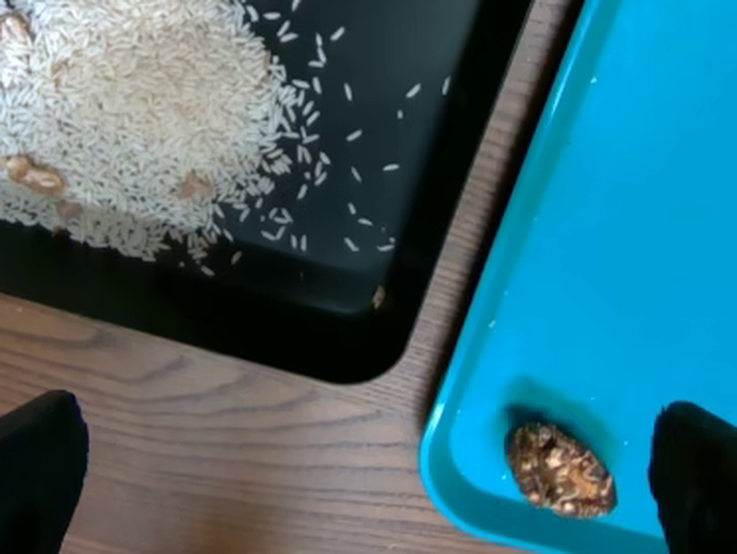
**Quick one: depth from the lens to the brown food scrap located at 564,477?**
10.9in

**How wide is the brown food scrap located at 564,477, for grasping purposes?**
1.2in

